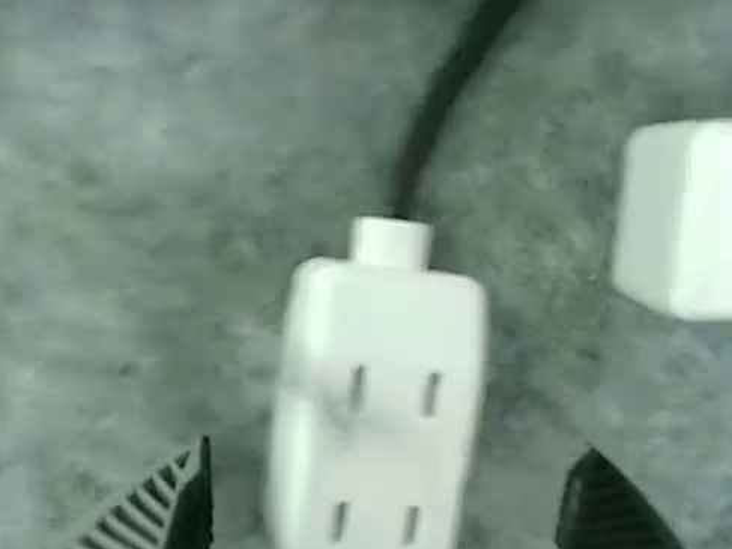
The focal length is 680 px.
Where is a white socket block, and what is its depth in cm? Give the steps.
Location: (373, 412)
Endpoints: (275, 383), (479, 414)
Apparent span = √((479 - 275)² + (414 - 383)²) = 206 px
Real span ≈ 3.6 cm
Distance from the camera = focal length · real span / apparent span = 680 · 3.6 / 206 = 11.9 cm
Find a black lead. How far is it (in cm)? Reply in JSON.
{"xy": [451, 95], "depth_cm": 11.5}
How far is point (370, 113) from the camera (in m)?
0.12
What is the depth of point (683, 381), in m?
0.14
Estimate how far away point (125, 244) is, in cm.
11.7
